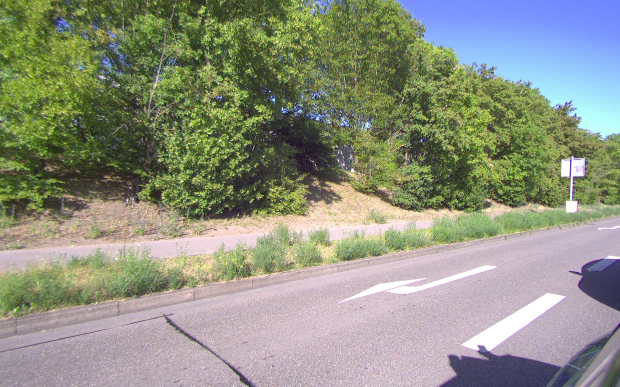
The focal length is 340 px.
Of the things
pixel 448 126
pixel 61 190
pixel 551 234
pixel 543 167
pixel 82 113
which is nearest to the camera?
pixel 61 190

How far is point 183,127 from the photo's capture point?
1067 cm

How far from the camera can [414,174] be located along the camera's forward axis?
17798 mm

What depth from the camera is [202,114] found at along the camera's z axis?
1008cm

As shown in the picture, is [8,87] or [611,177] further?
[611,177]

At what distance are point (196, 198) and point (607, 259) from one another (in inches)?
428

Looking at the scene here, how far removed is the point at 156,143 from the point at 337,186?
9.79m

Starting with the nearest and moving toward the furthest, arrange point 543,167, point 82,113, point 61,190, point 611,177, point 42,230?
1. point 42,230
2. point 61,190
3. point 82,113
4. point 543,167
5. point 611,177

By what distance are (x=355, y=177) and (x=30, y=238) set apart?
16214 millimetres

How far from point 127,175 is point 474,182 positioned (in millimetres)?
18689

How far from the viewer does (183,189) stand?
1065cm

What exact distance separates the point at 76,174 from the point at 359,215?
34.4ft

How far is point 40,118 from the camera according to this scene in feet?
24.7

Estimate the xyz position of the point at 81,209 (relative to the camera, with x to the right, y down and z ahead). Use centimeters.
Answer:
(-617, 41, 911)

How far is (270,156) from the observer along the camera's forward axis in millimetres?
12710

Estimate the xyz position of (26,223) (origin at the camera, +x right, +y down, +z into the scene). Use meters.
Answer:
(-6.66, 0.68, 7.87)

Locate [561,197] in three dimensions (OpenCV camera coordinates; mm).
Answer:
(25440, 408, 35258)

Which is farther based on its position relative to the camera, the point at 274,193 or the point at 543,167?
the point at 543,167

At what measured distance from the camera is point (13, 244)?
6.85 m

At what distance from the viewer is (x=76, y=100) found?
8497 millimetres

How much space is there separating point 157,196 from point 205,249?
4.75 metres

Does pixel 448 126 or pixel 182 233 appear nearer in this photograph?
pixel 182 233

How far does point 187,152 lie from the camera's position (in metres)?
9.59
